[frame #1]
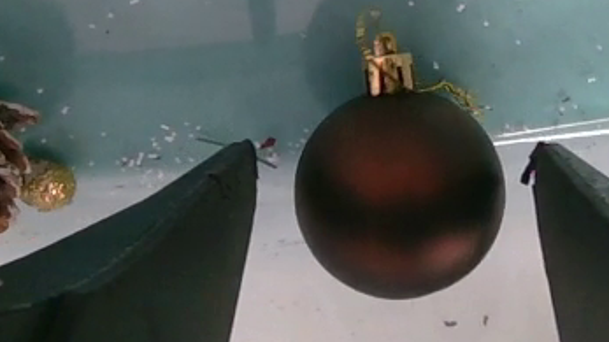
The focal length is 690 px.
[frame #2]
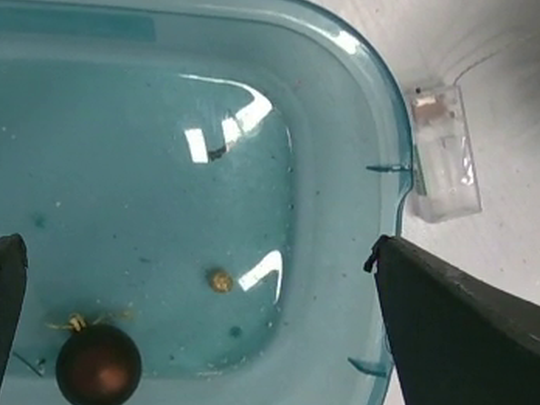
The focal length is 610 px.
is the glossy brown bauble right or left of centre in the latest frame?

Left

